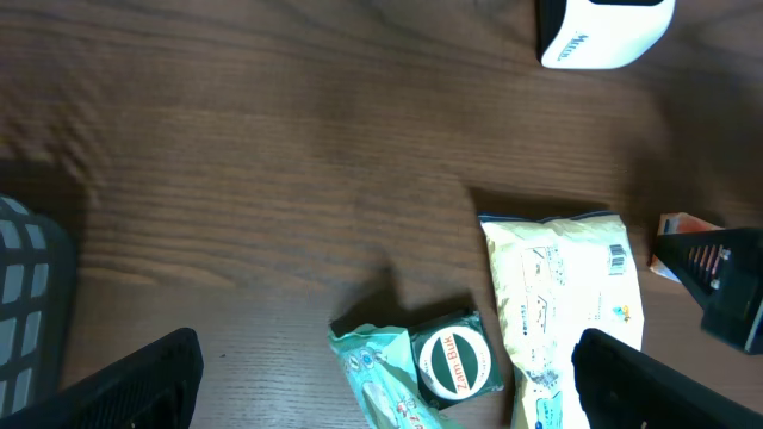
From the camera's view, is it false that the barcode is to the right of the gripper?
no
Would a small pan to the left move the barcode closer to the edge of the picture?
yes
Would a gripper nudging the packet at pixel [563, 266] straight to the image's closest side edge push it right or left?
right
